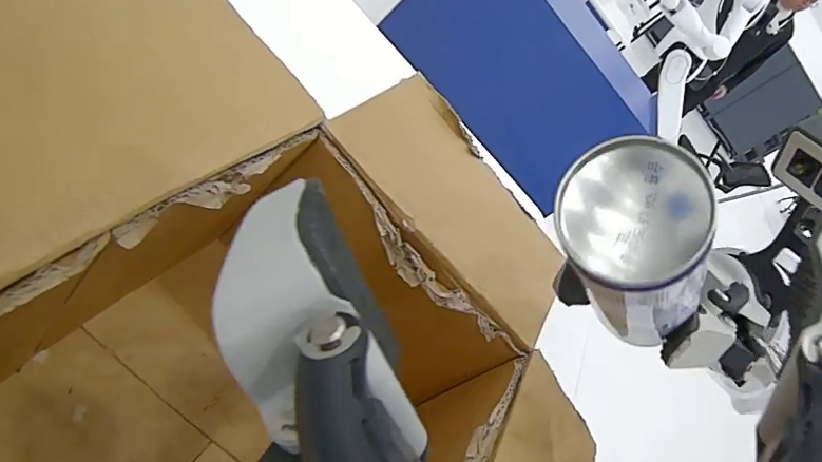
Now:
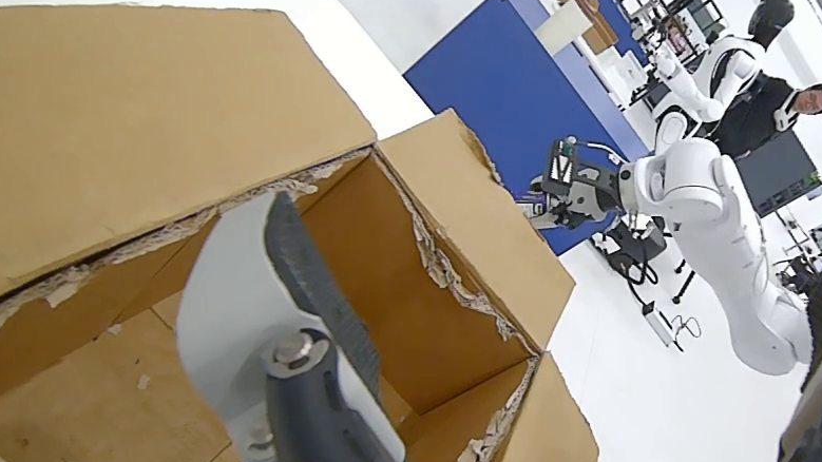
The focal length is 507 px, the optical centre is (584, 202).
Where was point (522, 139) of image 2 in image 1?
[514, 88]
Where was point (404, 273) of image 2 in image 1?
[371, 269]
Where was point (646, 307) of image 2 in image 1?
hidden
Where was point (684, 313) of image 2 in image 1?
hidden
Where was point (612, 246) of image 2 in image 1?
hidden
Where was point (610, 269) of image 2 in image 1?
hidden
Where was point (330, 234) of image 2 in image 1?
hidden
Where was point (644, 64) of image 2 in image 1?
out of view
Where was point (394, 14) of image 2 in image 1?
out of view
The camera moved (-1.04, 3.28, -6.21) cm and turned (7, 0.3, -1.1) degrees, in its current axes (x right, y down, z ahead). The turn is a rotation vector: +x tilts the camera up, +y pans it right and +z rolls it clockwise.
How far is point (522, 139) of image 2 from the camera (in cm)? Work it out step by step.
Match in image 1: (514, 88)
Lens distortion: small
Corrected for the turn = (514, 88) rotated by (-7, -0.3, 1.1) degrees = (514, 150)
Disparity in y = 150 - 139 = 11 px
Pixels from centre = 150 - 202 = -52 px
Depth = (focal length × move down - pixels from centre × move ahead) / disparity = (507 × 3.28 - (-52) × (-6.21)) / 11 = (1662.96 - 322.92) / 11 = 1340.04 / 11 = 121.8 cm
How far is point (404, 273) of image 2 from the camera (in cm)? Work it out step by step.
Match in image 1: (371, 269)
Lens distortion: small
Corrected for the turn = (371, 269) rotated by (-7, -0.3, 1.1) degrees = (361, 329)
Disparity in y = 329 - 273 = 56 px
Pixels from centre = 329 - 202 = 127 px
Depth = (focal length × move down - pixels from centre × move ahead) / disparity = (507 × 3.28 - 127 × (-6.21)) / 56 = (1662.96 - (-788.67)) / 56 = 2451.63 / 56 = 43.8 cm
